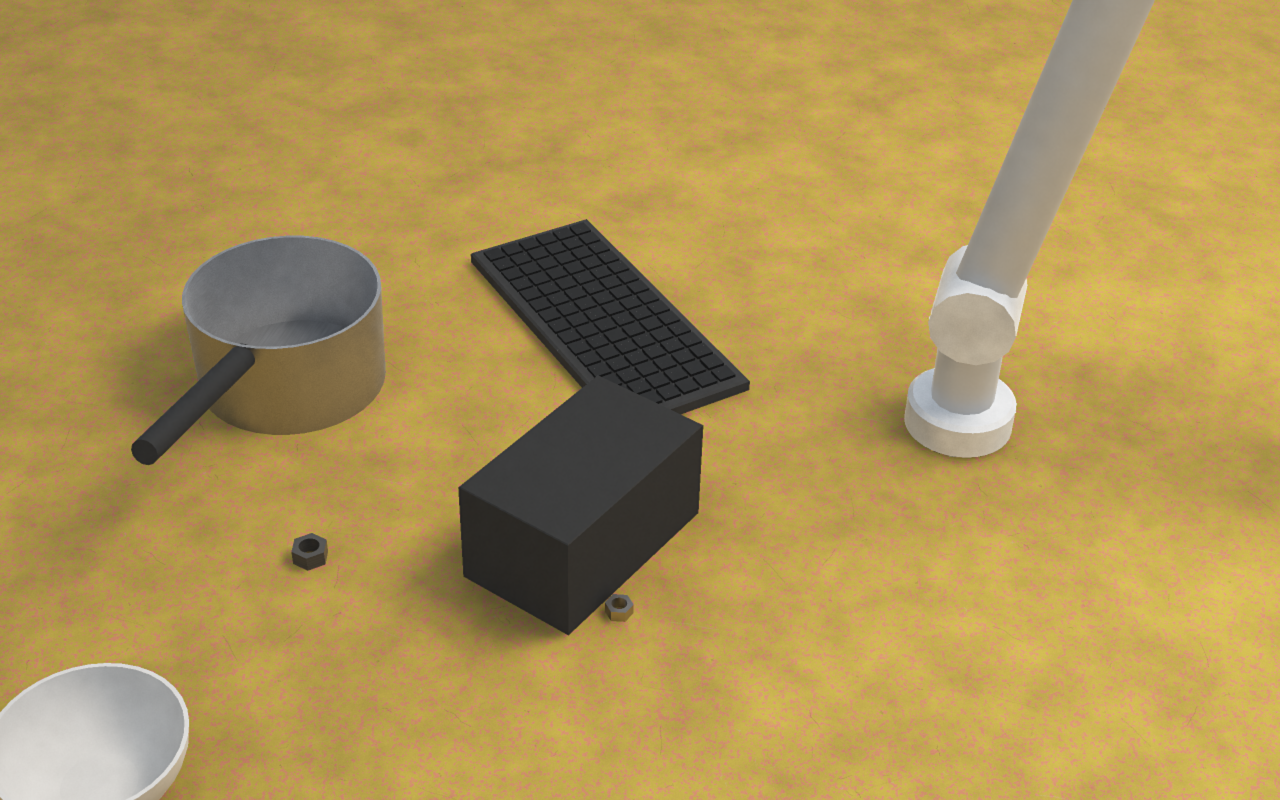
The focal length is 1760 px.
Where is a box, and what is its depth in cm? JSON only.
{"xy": [580, 502], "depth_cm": 131.8}
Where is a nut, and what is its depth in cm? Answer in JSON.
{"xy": [307, 546], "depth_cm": 140.4}
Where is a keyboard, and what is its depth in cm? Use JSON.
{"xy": [607, 318], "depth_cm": 163.4}
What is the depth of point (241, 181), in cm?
183.8
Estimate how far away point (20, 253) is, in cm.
172.6
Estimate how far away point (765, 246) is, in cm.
176.3
